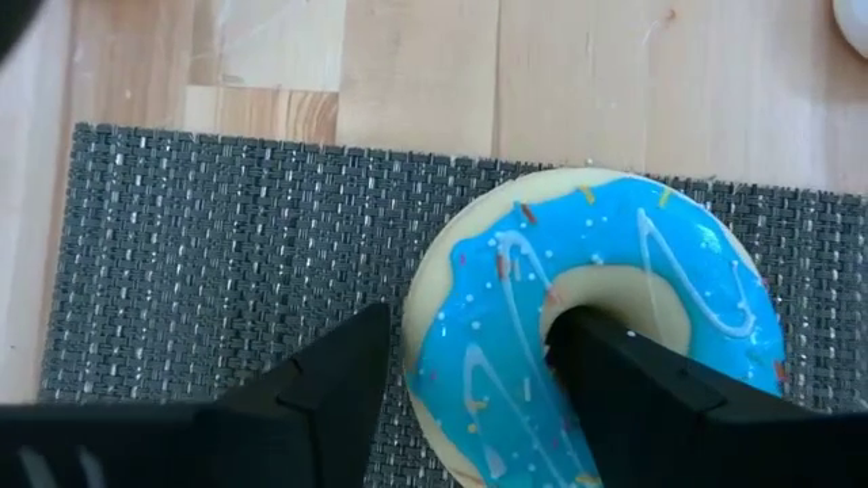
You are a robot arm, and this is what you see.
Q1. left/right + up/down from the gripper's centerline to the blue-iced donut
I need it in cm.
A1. 1.9 cm right / 2.6 cm up

